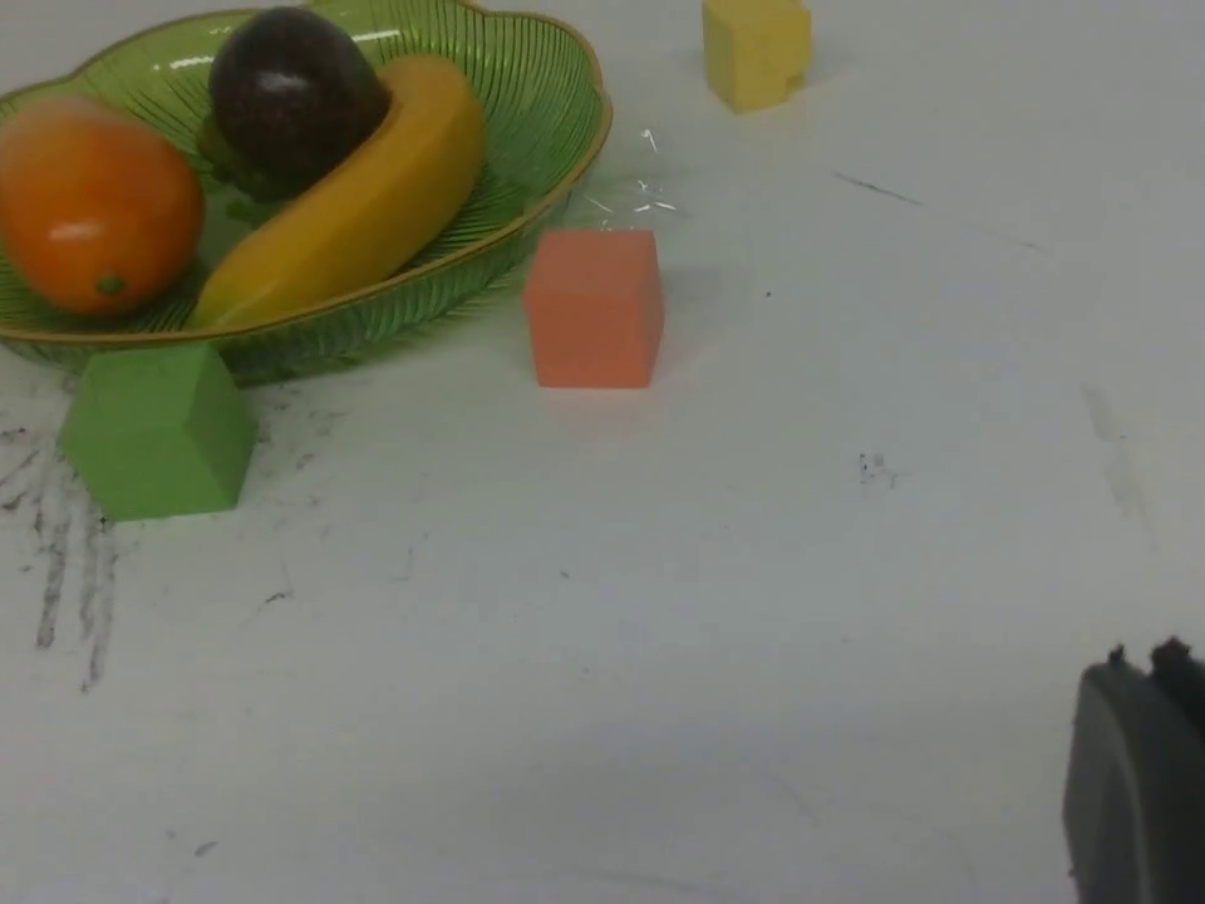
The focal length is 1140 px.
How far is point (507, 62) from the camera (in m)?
0.470
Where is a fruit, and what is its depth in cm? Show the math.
Position in the image: (91, 183)
Edge pixels: (7, 122), (168, 283)
Size in the image = sqrt((168 - 7)^2 + (283 - 122)^2) = 228 px
True size ≈ 7.5 cm
Distance = focal length * true size / size in the image = 1140 * 7.5 / 228 = 37.5 cm
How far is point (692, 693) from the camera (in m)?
0.269
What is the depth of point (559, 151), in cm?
42.7
